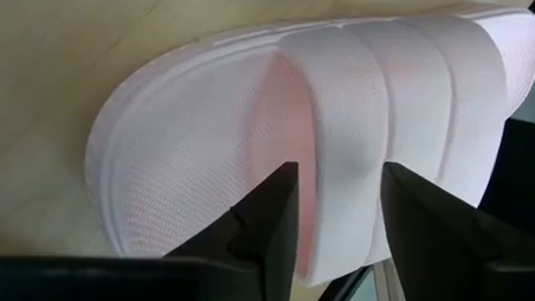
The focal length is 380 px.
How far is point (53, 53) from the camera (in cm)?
8.8
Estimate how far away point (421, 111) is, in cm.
12.7
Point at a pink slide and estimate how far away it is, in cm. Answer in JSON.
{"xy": [349, 94], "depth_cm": 11.1}
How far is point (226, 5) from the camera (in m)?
0.11
